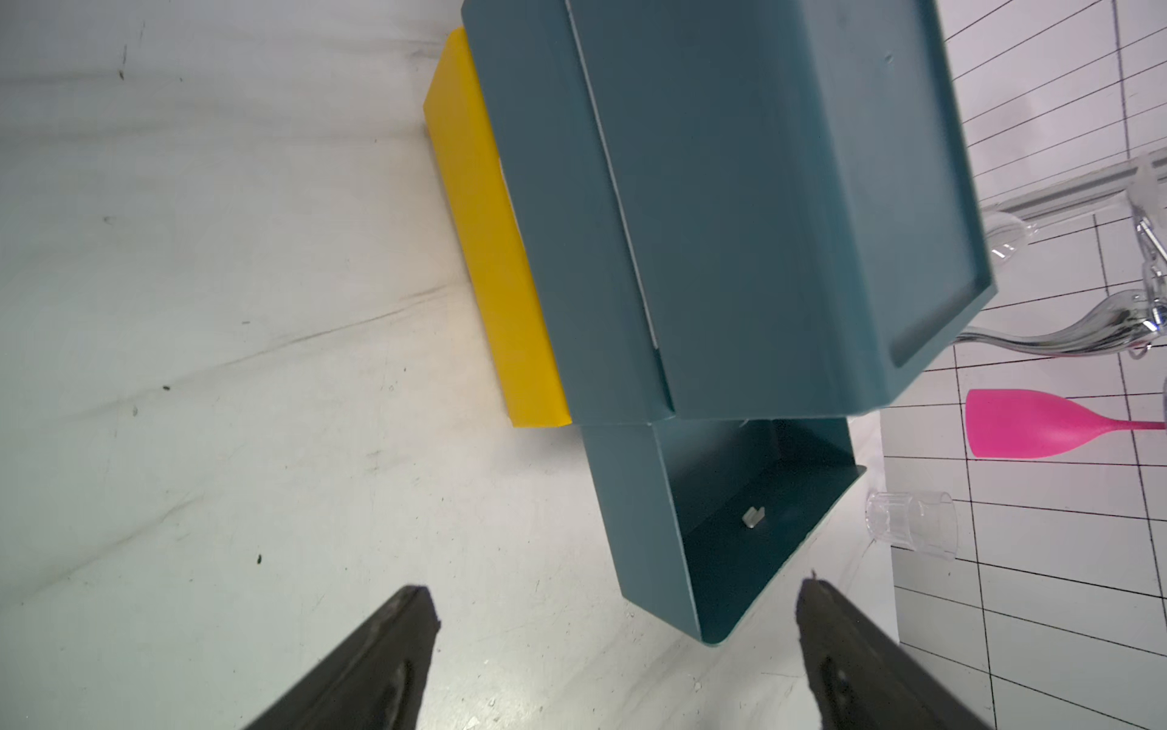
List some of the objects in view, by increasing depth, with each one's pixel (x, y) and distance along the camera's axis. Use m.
teal plastic box: [747, 228], 0.118 m
yellow box: [464, 143], 0.225 m
pink spatula: [1000, 423], 0.478 m
clear glass cup: [924, 522], 0.547 m

